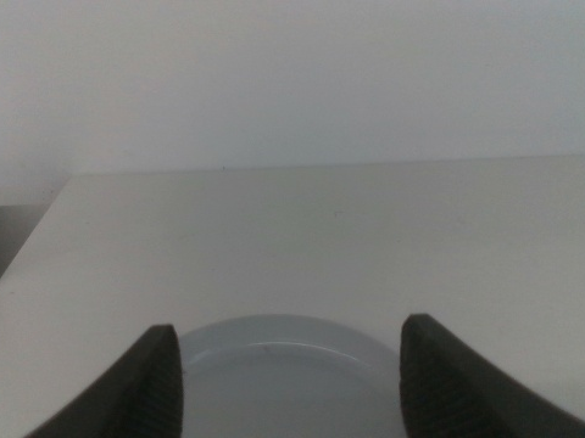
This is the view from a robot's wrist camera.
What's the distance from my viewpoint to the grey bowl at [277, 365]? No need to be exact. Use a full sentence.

Measured from the camera, the grey bowl at [277, 365] is 36 cm away.

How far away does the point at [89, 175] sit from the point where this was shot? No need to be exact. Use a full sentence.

The camera sees the point at [89, 175] at a depth of 64 cm.

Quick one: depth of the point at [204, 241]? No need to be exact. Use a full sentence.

The distance between the camera and the point at [204, 241] comes out to 50 cm.

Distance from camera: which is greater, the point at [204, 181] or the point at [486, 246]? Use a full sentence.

Of the point at [204, 181] and the point at [486, 246], the one with the larger depth is the point at [204, 181].

